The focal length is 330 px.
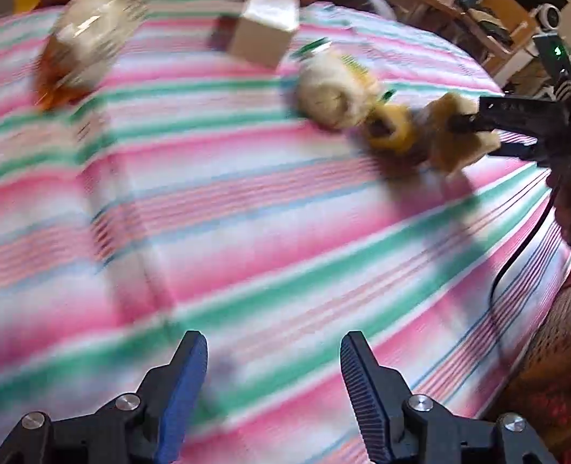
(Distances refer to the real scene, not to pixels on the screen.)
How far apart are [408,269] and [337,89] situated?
15.6cm

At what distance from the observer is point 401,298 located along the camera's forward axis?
0.222 meters

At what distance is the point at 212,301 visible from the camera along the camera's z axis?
0.171 meters

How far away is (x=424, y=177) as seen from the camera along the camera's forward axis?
11.95 inches

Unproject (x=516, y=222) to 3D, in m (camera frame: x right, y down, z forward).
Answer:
(0.302, -0.015, 0.354)

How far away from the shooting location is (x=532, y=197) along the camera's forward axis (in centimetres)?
41.8

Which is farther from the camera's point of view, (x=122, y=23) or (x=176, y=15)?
(x=176, y=15)

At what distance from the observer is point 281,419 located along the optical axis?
0.155m

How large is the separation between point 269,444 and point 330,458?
3.8 cm

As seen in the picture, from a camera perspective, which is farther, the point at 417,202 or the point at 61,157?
the point at 417,202

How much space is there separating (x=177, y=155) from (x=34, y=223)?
4.05 inches

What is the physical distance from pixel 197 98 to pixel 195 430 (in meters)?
0.229

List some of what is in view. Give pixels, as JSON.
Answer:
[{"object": "brown mesh basket", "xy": [566, 358]}]

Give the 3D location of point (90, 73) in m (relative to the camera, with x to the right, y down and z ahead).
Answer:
(-0.135, -0.113, 0.183)

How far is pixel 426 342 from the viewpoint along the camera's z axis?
0.214 m

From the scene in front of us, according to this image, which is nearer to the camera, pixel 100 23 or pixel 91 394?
pixel 91 394

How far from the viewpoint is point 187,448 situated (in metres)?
0.135

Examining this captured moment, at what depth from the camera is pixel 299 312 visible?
188 millimetres
